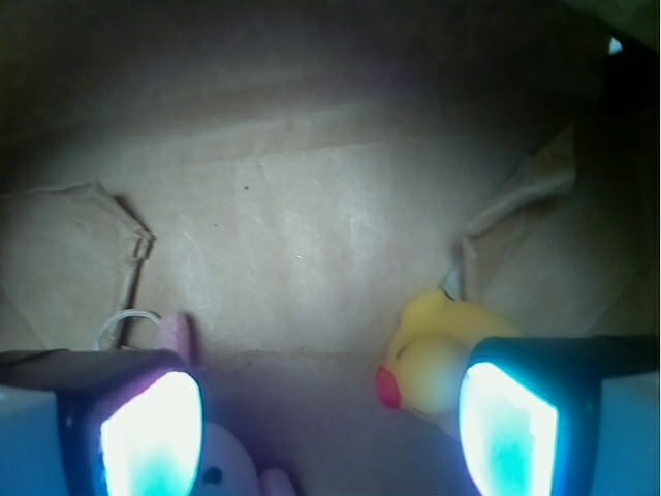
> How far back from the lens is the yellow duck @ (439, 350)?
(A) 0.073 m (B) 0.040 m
A
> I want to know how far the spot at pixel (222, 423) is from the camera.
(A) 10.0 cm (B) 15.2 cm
A
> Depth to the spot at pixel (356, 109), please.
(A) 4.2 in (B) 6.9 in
A
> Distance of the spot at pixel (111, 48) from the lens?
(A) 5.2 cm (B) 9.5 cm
B
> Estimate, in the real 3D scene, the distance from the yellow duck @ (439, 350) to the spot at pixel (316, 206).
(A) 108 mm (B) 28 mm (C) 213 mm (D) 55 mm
D
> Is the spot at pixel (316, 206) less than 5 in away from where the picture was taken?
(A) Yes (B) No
A
